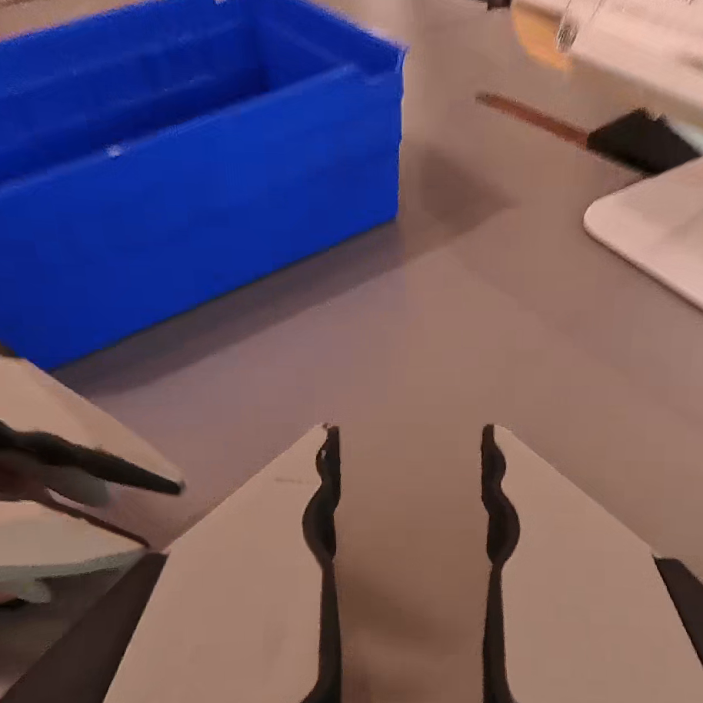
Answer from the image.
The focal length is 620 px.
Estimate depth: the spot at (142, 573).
Roughly 89 millimetres
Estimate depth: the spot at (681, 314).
Roughly 347 millimetres
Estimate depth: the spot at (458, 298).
Roughly 386 millimetres
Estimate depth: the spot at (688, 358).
Roughly 320 millimetres
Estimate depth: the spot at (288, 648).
Roughly 73 millimetres
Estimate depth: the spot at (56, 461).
Roughly 180 millimetres
